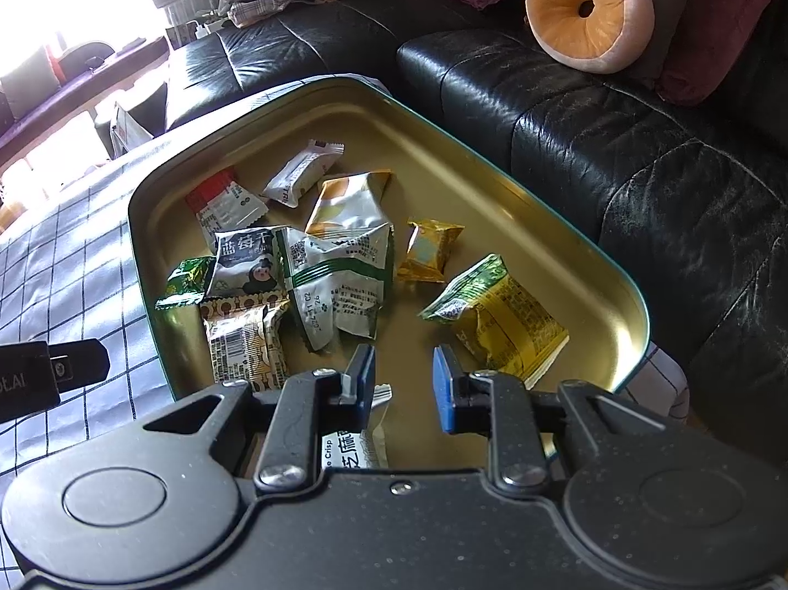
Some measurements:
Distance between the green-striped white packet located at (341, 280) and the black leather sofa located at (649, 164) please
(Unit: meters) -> Approx. 0.626 meters.
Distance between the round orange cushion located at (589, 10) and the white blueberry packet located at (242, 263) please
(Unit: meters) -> Approx. 1.000 meters.
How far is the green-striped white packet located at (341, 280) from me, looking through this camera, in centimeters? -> Approx. 19.0 centimeters.
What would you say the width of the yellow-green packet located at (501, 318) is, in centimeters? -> Approx. 3.8 centimeters.
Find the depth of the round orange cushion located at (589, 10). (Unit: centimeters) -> Approx. 80.0 centimeters.
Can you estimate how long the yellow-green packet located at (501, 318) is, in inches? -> Approx. 2.5 inches.
